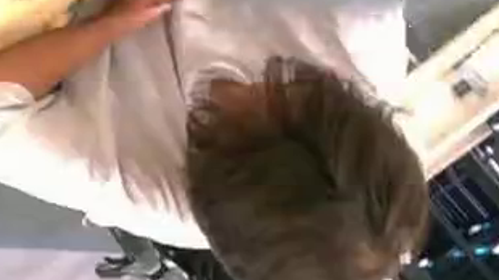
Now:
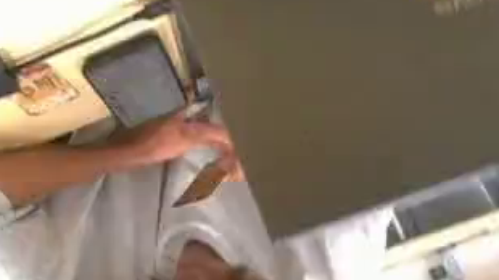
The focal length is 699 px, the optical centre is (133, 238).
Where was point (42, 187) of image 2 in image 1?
[55, 73]
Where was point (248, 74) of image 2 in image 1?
out of view
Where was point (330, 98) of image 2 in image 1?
out of view
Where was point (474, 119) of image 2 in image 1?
out of view
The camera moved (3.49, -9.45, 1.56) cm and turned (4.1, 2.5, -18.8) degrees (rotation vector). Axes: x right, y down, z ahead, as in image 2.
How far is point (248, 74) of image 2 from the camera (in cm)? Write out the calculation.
Same point in image 1: out of view, so can't triangulate
Depth ~ 45.6 cm
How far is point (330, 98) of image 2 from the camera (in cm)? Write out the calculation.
Same point in image 1: out of view, so can't triangulate
Depth ~ 43.0 cm
